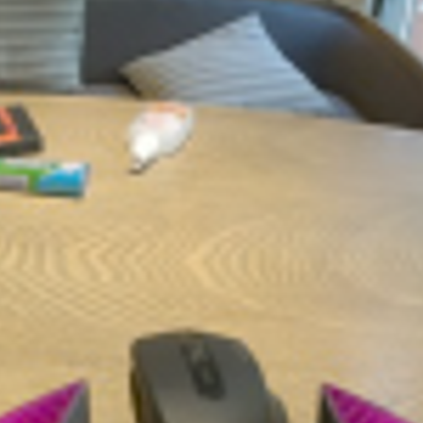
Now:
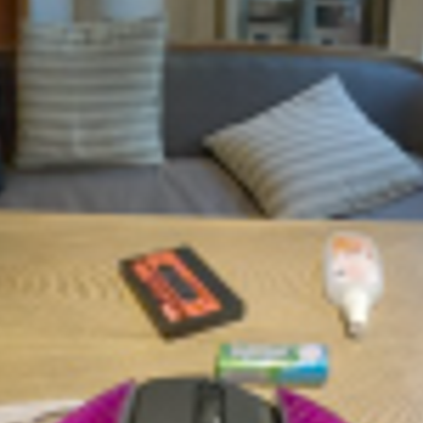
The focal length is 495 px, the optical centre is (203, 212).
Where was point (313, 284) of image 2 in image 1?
[121, 138]
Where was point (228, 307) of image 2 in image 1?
[26, 139]
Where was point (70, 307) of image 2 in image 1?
out of view
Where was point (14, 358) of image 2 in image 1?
out of view
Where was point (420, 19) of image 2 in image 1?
out of view
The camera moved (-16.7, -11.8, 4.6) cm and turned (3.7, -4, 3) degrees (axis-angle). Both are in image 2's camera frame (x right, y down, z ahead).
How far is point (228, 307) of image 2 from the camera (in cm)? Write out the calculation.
In image 1: (26, 139)
Lens distortion: too large to triangulate
Depth: about 43.5 cm
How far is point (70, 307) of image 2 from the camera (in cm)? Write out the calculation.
In image 1: out of view, so can't triangulate
Depth: about 45.0 cm
